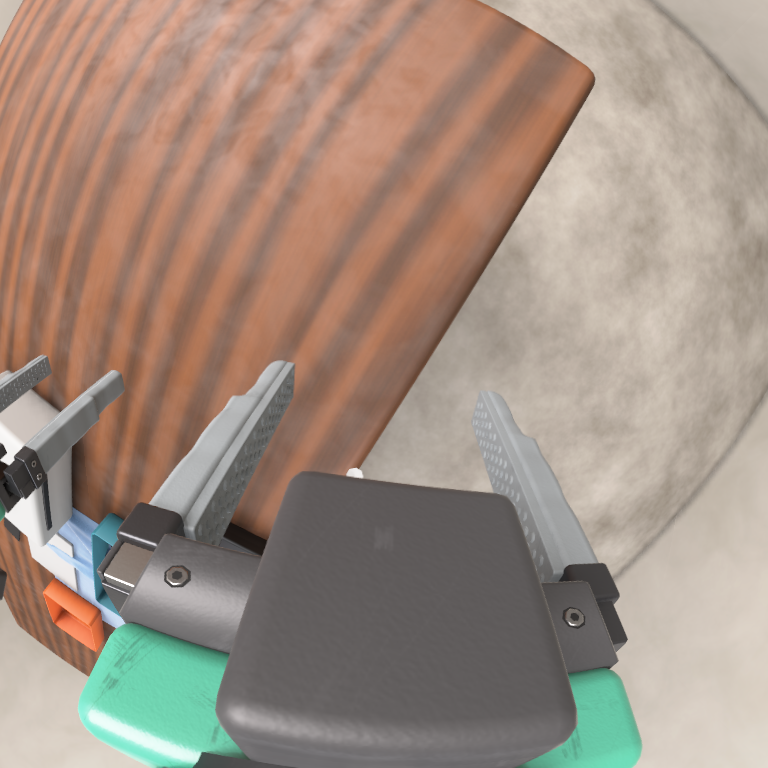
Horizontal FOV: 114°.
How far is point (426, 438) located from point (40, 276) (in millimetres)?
1095

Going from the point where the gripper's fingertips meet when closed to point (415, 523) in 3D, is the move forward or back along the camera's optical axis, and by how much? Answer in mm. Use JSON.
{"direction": "back", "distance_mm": 126}

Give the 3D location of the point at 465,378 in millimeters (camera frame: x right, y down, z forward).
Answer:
(244, -16, 1136)

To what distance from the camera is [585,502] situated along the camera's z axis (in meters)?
1.30

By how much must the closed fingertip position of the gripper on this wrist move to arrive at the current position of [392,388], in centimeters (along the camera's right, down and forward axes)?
(0.7, 0.0, 16.9)

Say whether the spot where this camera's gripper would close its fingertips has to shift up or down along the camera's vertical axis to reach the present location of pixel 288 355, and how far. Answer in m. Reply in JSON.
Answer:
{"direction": "up", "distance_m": 0.029}

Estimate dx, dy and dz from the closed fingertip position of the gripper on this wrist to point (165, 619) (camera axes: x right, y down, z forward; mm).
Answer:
(-33, 31, -125)

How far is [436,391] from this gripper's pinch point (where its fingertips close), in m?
1.00

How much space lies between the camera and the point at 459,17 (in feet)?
0.70

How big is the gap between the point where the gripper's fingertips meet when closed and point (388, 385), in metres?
0.17

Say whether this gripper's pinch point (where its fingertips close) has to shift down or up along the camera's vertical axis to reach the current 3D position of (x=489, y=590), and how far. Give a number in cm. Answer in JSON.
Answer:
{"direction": "down", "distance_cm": 1.7}

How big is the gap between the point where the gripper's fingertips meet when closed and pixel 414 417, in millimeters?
1031

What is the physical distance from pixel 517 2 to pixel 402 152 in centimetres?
110.9

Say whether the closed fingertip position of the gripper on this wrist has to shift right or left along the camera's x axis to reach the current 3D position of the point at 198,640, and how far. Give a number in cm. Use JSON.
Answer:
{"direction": "left", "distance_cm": 2.7}

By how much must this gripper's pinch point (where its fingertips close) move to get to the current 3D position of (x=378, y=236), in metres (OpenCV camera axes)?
(-0.005, -0.121, 0.122)

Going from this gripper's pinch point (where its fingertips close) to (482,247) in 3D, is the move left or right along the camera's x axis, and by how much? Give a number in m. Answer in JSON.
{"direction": "right", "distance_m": 0.078}

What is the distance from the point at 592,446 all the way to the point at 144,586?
4.604 ft

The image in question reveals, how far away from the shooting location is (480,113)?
24.8 centimetres

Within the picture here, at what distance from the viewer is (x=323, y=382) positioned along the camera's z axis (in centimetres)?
33.9

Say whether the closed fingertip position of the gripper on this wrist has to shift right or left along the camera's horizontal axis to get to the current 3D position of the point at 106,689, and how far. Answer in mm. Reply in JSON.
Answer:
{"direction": "left", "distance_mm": 37}
